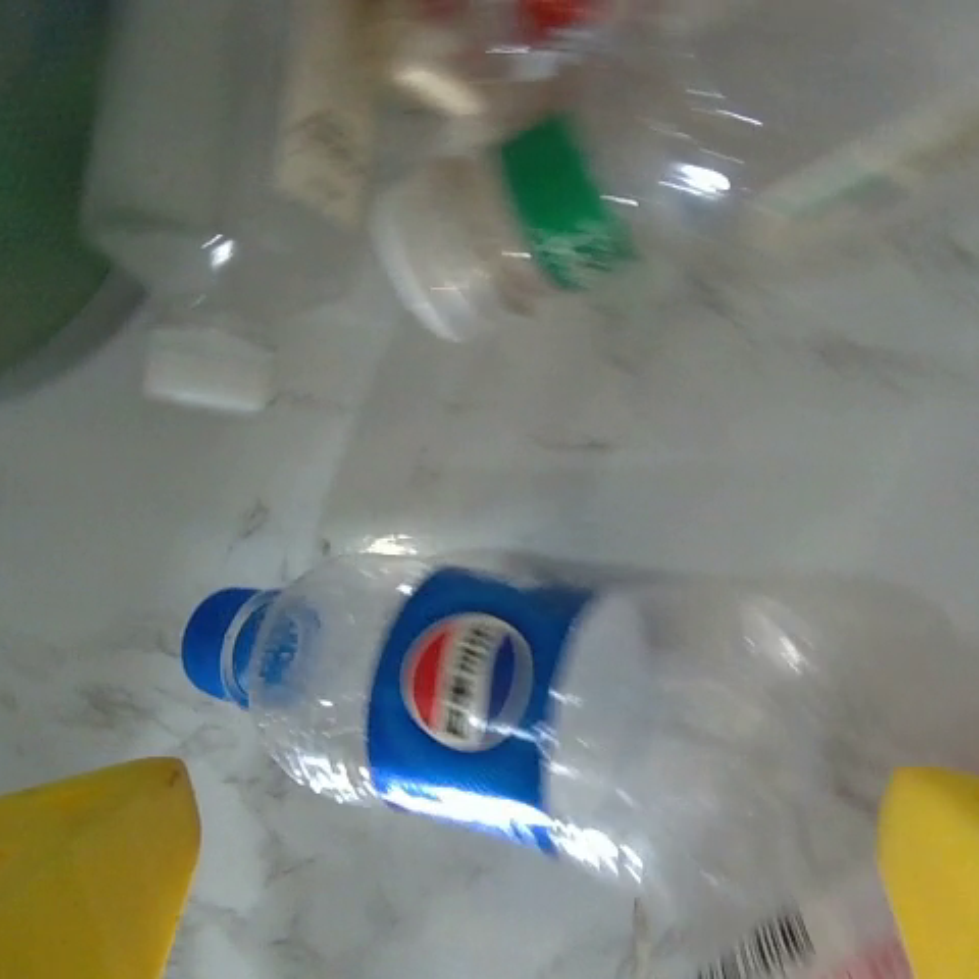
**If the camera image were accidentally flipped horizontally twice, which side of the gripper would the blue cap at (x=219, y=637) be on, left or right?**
left

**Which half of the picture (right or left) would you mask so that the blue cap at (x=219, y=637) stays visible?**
right

